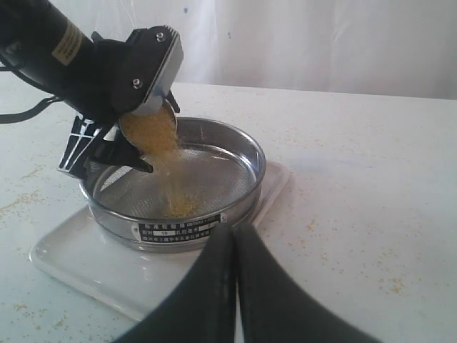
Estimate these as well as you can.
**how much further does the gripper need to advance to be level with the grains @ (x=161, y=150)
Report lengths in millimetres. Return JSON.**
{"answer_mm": 238}

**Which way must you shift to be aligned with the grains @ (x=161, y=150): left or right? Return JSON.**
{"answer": "left"}

